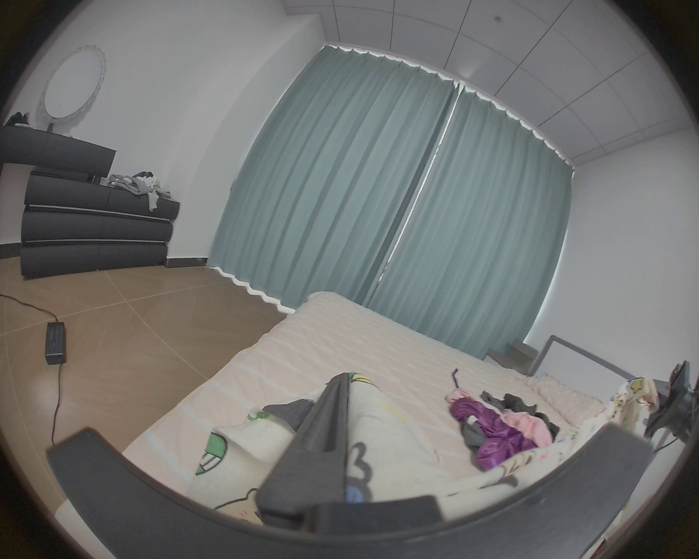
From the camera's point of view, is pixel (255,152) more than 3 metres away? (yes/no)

No

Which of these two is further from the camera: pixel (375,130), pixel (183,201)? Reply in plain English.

Pixel (375,130) is the farther one.

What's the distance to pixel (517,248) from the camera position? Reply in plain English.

The camera is 1.35 metres from pixel (517,248).

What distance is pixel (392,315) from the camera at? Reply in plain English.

I'd estimate 1.51 metres.

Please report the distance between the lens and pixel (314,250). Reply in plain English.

Around 1.54 metres.

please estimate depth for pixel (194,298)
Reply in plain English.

Pixel (194,298) sits about 1.07 metres away.

